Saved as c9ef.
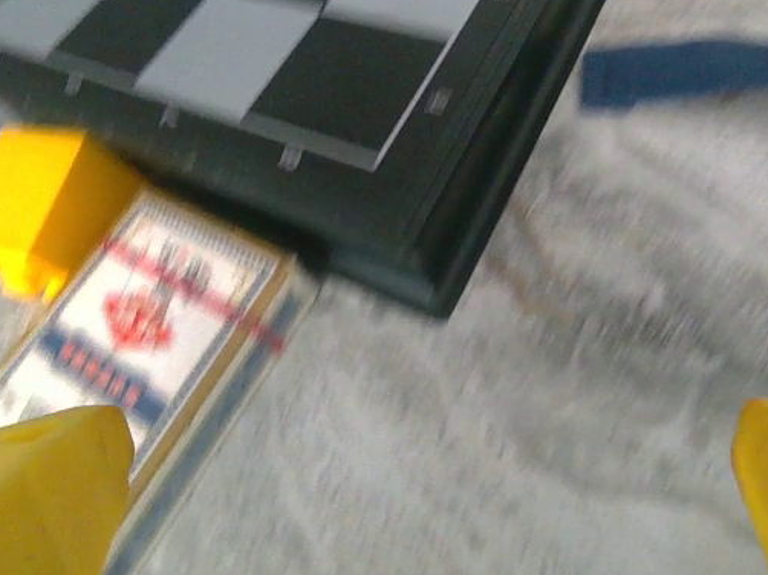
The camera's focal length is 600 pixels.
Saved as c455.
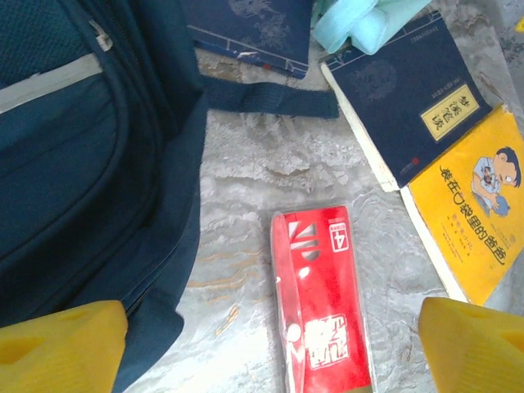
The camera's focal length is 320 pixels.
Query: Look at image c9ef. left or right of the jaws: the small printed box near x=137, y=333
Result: left
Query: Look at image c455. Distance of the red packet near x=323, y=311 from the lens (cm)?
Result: 24.6
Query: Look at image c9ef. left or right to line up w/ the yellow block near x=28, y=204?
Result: left
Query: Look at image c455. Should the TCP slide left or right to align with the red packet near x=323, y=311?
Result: right
